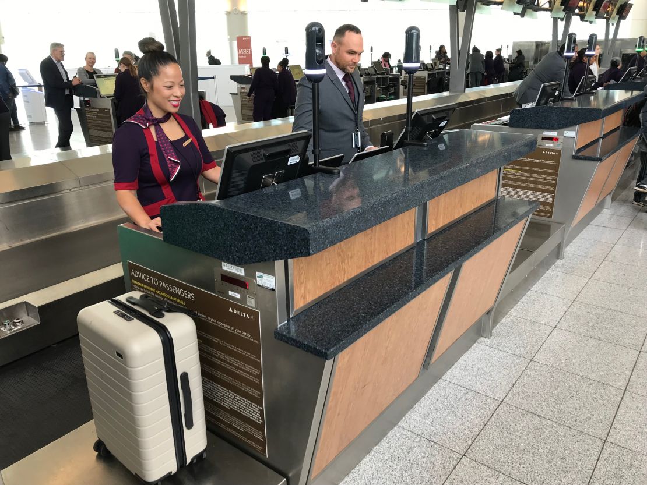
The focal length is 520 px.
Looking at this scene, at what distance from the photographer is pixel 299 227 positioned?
137cm

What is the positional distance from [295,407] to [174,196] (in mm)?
1120

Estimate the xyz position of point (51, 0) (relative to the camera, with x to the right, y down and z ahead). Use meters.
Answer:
(-7.21, -6.40, 13.86)

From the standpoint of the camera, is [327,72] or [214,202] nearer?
[214,202]

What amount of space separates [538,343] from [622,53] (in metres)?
17.3

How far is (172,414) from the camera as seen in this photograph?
1729mm

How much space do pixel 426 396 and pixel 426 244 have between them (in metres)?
0.89

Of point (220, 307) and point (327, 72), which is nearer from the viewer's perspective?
point (220, 307)

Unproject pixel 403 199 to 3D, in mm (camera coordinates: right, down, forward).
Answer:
(273, -147, 1787)

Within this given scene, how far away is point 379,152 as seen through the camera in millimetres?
2473

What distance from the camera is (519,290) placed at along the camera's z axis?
12.6ft

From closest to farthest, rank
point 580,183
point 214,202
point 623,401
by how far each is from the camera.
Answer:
point 214,202, point 623,401, point 580,183

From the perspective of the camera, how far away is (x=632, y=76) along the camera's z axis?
9.44 m

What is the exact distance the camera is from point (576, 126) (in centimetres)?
414

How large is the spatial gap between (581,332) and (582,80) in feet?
16.6

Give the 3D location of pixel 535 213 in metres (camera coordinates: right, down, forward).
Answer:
(1.86, -0.26, 4.59)

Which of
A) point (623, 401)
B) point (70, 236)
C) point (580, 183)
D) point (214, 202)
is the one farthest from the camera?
point (580, 183)

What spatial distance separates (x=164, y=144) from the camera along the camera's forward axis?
7.24ft

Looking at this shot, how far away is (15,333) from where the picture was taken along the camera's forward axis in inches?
110

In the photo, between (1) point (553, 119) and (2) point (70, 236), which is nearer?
(2) point (70, 236)

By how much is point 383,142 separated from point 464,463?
1501 mm

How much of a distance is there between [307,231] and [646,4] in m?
24.1

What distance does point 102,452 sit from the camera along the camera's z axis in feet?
6.32
